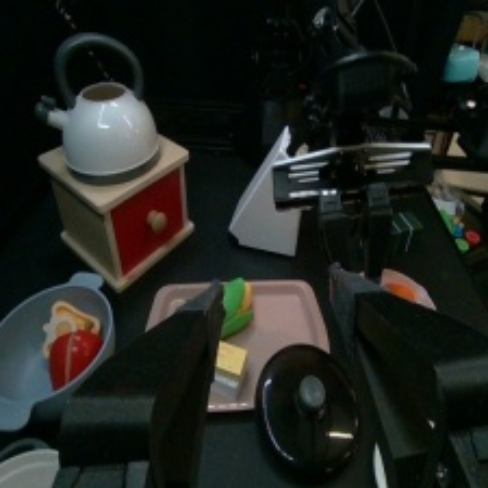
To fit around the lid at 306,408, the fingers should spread 0.102 meters.
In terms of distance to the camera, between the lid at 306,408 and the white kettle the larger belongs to the white kettle.
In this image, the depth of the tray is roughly 0.454 meters.
